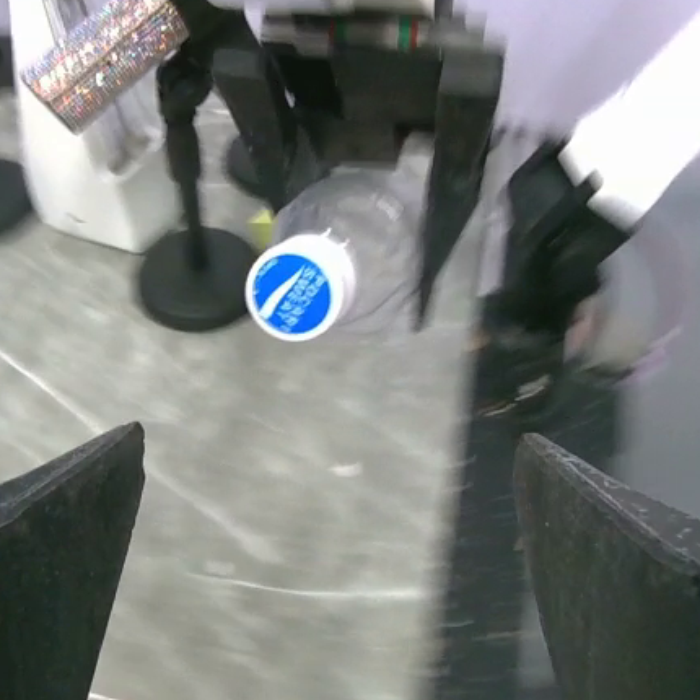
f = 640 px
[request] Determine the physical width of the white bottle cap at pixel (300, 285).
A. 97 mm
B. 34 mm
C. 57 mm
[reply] B. 34 mm
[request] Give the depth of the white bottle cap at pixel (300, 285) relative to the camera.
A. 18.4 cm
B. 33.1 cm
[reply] A. 18.4 cm
